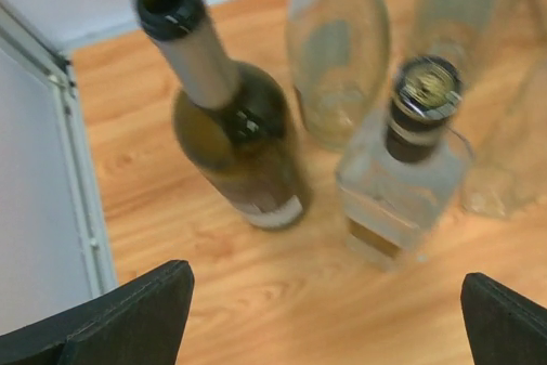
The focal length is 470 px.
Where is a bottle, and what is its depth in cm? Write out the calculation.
Pixel: (233, 120)
Opposite edges: (174, 115), (275, 82)
Size in the image = sqrt((275 - 174)^2 + (115 - 82)^2) = 106 px
Real size: about 6.3 cm
Depth = focal length * real size / size in the image = 470 * 6.3 / 106 = 27.9 cm
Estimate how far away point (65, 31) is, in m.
0.532
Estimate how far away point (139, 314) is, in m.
0.110
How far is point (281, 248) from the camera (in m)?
0.457
